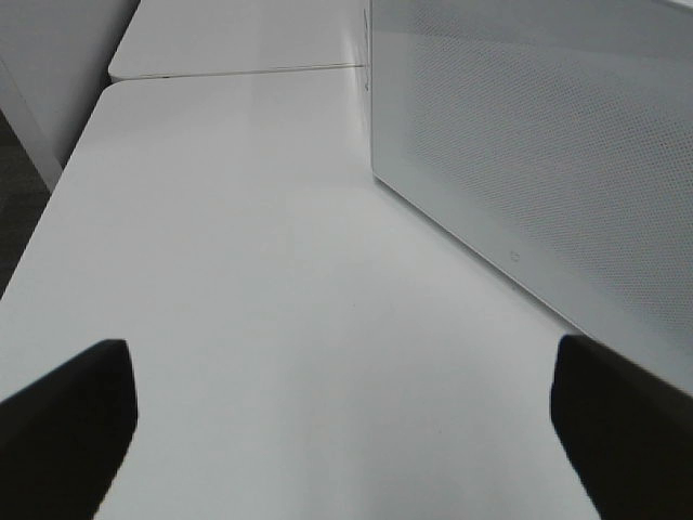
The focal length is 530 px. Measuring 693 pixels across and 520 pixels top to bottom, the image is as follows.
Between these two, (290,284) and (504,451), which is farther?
(290,284)

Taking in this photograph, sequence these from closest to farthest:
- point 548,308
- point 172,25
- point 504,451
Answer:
point 504,451 → point 548,308 → point 172,25

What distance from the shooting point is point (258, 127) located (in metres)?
0.589

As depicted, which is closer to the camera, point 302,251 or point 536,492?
point 536,492

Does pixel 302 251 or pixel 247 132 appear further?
pixel 247 132

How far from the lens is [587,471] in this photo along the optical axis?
0.354 feet

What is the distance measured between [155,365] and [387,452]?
7.18 inches

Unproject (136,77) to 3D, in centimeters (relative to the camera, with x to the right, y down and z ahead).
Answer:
(-26.1, -20.0, 67.7)

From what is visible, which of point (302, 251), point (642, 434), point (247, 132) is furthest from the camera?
point (247, 132)

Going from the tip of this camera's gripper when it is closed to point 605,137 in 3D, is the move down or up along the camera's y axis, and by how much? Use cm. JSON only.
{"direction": "up", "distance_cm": 8.6}

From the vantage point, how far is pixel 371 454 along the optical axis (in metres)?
0.346

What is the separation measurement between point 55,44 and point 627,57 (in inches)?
22.94

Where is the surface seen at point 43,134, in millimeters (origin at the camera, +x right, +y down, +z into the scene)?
(-316, -107, 567)

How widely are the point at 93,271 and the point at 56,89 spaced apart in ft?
0.827

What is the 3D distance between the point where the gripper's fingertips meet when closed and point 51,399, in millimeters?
58

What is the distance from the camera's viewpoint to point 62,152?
59.8 cm

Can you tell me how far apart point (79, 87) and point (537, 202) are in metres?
0.551

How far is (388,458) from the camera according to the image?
1.127 ft

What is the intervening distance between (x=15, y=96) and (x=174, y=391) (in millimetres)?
354

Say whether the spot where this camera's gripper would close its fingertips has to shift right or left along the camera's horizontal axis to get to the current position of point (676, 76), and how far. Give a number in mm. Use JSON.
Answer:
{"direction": "right", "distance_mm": 152}

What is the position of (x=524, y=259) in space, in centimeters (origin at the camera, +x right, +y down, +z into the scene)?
(13.5, 1.7, 40.0)

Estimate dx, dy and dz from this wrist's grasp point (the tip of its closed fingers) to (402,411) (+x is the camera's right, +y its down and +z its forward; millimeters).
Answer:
(39, 87, 243)

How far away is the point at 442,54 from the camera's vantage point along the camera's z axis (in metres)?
0.360

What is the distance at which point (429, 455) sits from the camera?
34.3 centimetres

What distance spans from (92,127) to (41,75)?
0.233ft

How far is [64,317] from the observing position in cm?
43.7

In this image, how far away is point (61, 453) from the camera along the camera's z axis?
0.300 ft
